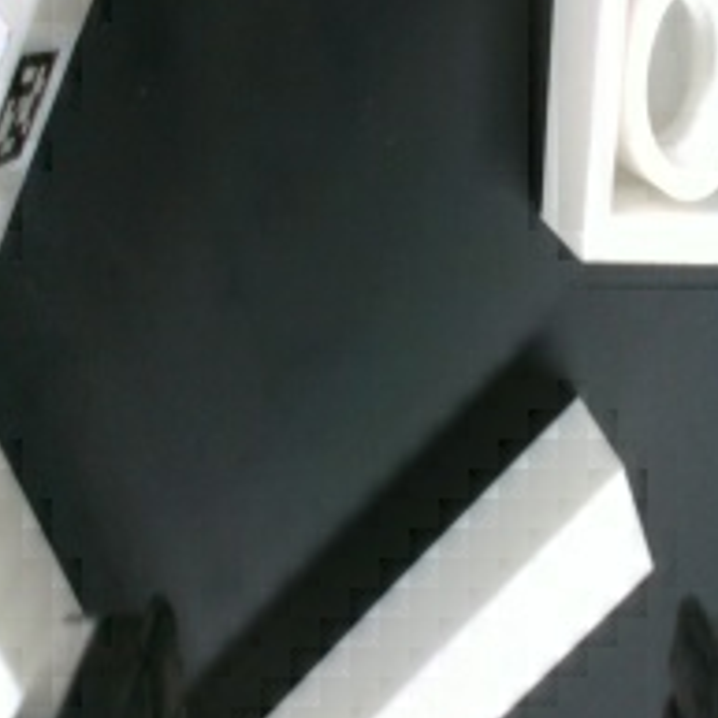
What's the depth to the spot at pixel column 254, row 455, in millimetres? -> 179 millimetres
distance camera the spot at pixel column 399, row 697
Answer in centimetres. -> 16.4 centimetres
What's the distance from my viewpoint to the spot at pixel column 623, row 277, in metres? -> 0.173 metres
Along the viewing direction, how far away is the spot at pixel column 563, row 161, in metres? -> 0.154 metres
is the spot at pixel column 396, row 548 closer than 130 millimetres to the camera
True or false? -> false
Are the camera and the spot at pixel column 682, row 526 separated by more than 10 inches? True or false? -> false
